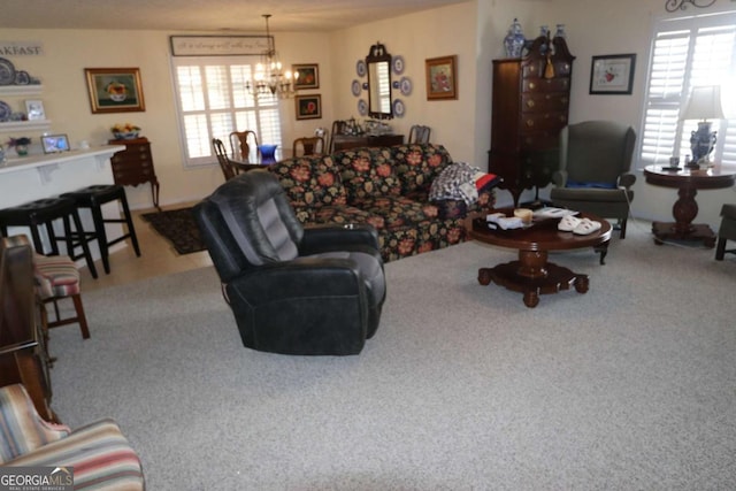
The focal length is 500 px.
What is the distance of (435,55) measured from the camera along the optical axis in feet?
21.0

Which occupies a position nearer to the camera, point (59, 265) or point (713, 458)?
point (713, 458)

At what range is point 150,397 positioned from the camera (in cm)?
266

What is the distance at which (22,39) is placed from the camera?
6262mm

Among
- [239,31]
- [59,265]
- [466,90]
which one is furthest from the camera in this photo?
[239,31]

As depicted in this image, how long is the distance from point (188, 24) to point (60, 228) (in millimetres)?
3374

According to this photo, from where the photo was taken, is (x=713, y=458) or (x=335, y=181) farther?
(x=335, y=181)

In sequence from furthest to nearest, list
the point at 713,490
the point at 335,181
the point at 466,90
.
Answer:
the point at 466,90 → the point at 335,181 → the point at 713,490

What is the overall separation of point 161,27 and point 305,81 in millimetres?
2417

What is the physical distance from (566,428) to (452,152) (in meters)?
4.68

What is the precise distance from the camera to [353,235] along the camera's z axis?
3.41 meters

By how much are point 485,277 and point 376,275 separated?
4.07 ft

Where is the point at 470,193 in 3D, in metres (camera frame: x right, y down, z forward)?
(0.96, -0.48, 4.66)

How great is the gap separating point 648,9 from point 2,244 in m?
6.11

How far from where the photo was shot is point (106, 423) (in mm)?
1603

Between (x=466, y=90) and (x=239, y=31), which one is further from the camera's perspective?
(x=239, y=31)

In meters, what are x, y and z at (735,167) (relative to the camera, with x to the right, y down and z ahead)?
(3.42, -0.73, 4.64)

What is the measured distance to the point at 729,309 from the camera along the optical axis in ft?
11.0

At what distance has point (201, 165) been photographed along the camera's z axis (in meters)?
7.78

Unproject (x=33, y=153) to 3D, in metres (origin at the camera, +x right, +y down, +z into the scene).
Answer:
(-3.52, -0.97, 5.26)

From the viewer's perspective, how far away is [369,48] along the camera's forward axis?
24.7ft

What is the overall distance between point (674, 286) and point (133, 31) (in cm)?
715

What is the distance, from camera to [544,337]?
3.09 m
